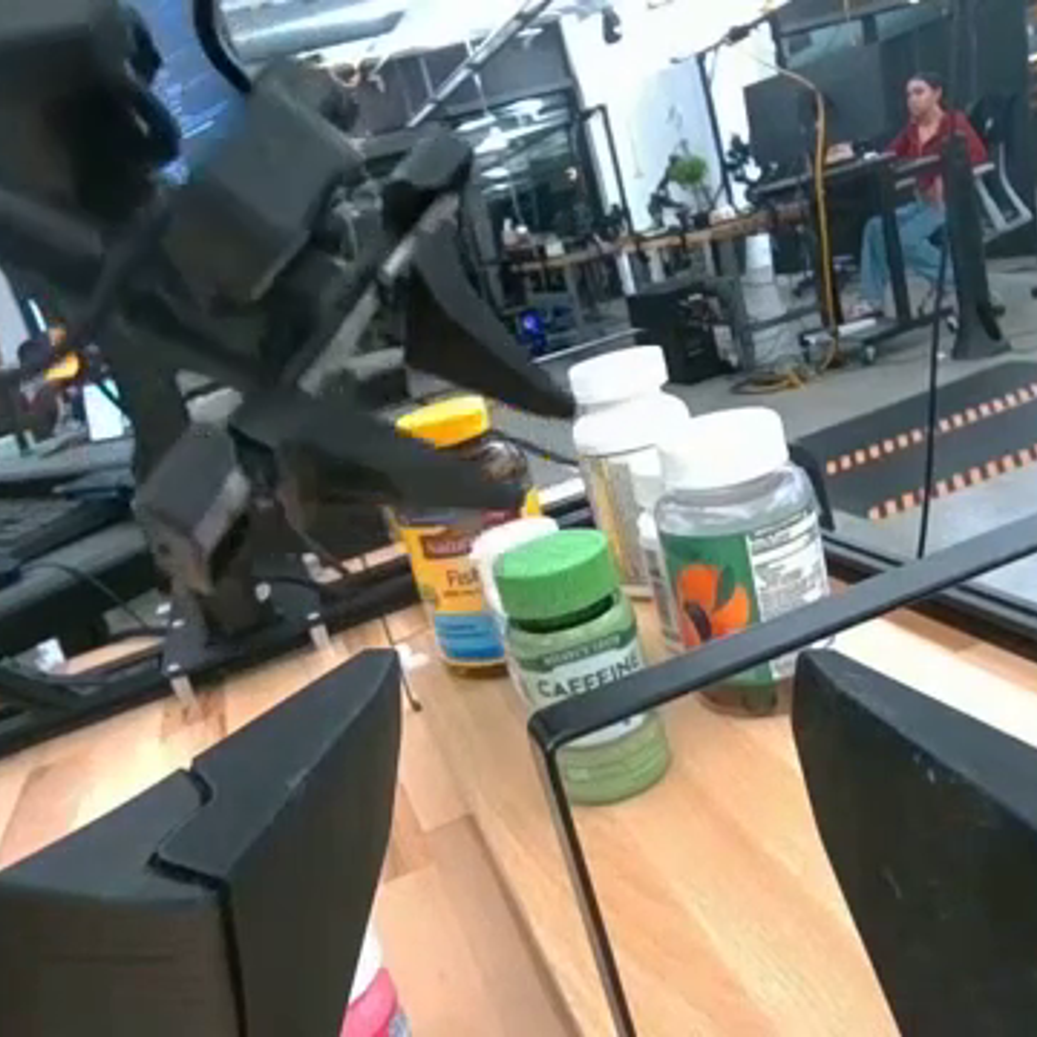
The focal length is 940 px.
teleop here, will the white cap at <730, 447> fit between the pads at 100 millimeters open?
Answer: Yes
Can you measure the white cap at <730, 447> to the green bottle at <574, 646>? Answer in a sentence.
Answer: I'd say 98 millimeters.
